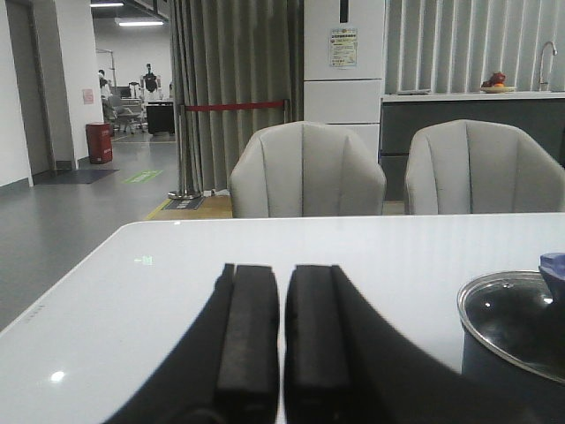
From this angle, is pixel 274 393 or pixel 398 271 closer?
pixel 274 393

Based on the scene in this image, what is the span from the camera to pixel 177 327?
1.713 ft

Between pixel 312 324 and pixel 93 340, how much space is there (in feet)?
1.574

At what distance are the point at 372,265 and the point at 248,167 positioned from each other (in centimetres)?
72.1

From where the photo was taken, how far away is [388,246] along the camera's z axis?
2.535 ft

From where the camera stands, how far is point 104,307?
0.561 meters

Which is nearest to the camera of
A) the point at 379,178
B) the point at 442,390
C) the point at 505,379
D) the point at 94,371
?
the point at 442,390

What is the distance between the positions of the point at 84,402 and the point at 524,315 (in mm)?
416

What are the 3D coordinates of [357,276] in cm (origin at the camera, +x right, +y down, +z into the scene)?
(11.2, 12.7, 65.6)

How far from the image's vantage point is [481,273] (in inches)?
25.85

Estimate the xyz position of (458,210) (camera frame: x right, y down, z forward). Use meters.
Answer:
(0.558, 0.058, 1.383)

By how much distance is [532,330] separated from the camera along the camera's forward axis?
37.6 cm

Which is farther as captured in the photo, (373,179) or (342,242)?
(373,179)

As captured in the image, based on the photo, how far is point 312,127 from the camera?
1.449 metres

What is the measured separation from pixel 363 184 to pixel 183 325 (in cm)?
91.1

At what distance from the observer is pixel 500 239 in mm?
790

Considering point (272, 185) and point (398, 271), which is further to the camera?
point (272, 185)

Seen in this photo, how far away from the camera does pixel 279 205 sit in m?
1.411

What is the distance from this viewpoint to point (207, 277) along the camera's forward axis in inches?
25.79

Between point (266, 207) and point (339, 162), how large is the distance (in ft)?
0.909

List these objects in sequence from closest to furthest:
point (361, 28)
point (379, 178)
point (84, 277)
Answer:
point (84, 277) → point (379, 178) → point (361, 28)

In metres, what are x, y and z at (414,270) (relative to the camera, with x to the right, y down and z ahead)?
(0.203, 0.121, 0.672)

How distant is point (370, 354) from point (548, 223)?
95.3 cm
